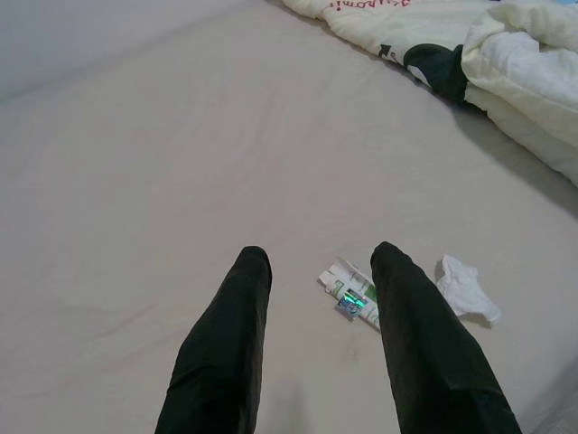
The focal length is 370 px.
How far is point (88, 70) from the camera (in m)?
0.762
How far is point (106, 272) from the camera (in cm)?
40.9
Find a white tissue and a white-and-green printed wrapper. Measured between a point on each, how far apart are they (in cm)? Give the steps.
White tissue: at (461, 288), depth ≈ 35.3 cm
White-and-green printed wrapper: at (341, 278), depth ≈ 37.5 cm
Offset across the image ≈ 11.2 cm
Depth offset = 37.5 - 35.3 = 2.2 cm
Straight-line distance = sqrt(offset across the image^2 + depth offset^2) = sqrt(11.2^2 + 2.2^2) = 11.4 cm
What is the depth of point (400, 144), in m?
0.497
